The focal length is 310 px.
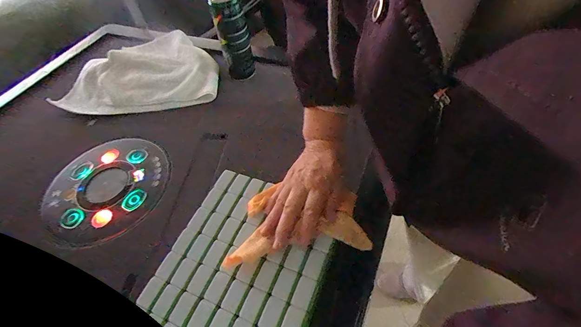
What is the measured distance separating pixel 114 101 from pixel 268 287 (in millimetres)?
561

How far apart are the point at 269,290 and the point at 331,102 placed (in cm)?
24.6

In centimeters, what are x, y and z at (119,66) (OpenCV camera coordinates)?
(-39.9, -22.6, 71.3)

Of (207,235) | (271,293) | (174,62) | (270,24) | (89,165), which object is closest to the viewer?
(271,293)

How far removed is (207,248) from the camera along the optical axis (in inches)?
15.89

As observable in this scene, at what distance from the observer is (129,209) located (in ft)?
1.70

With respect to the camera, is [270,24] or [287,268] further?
[270,24]

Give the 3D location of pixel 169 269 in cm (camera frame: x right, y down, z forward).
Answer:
(-15.4, 13.5, 39.0)

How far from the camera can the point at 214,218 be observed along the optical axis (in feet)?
1.41

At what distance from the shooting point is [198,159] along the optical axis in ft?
1.90

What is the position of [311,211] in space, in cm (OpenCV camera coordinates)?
(2.6, 6.0, 37.9)

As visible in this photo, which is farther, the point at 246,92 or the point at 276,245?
the point at 246,92

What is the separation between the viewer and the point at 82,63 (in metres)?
0.88

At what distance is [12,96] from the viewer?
31.50 inches

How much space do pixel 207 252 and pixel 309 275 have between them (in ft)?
0.45

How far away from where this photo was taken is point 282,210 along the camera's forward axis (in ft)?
1.30

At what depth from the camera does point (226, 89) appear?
2.223 ft

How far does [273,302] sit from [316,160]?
0.596 feet

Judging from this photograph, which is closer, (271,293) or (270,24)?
(271,293)

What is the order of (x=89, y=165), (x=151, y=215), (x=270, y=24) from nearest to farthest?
(x=151, y=215), (x=89, y=165), (x=270, y=24)

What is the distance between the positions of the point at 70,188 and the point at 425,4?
0.64 metres

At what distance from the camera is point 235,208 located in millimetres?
436

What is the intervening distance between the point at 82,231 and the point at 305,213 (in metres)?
0.38
